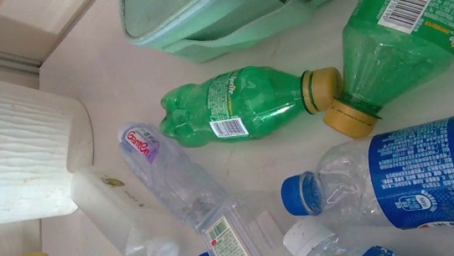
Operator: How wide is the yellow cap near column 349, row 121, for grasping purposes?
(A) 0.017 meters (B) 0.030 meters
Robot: (A) 0.017 meters
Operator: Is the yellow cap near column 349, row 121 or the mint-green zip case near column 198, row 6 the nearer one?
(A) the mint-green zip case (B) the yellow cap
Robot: (B) the yellow cap
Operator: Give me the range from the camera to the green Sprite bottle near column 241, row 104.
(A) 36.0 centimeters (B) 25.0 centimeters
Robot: (B) 25.0 centimeters
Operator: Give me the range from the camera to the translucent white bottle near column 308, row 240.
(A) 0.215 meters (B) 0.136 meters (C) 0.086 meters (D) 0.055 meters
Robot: (A) 0.215 meters
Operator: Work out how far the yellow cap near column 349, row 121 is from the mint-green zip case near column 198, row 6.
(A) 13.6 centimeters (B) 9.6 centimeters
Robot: (A) 13.6 centimeters
